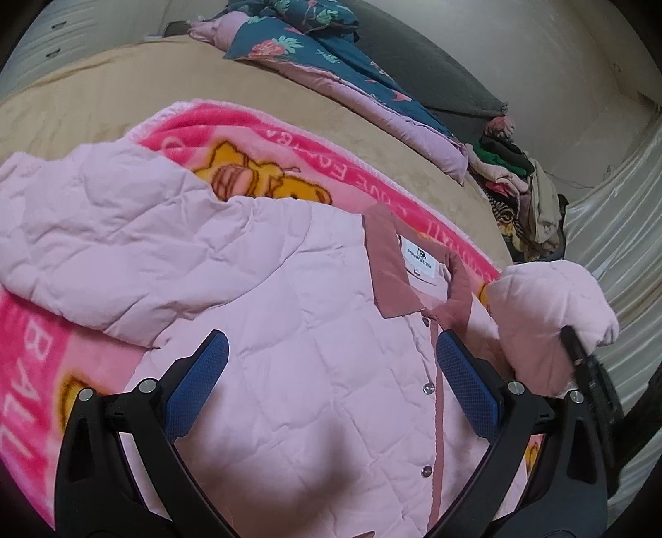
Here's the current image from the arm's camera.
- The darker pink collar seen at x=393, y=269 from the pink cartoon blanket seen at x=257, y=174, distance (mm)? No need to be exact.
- 235 millimetres
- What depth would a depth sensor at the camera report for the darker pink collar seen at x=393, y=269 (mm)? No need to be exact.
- 327 millimetres
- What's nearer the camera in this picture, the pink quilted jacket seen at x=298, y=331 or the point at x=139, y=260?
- The point at x=139, y=260
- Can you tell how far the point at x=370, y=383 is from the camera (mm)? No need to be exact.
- 221 millimetres
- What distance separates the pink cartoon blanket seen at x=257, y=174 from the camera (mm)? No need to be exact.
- 346 millimetres
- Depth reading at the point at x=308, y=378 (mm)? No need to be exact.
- 195 millimetres
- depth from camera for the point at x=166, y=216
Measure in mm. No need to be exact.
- 187 millimetres
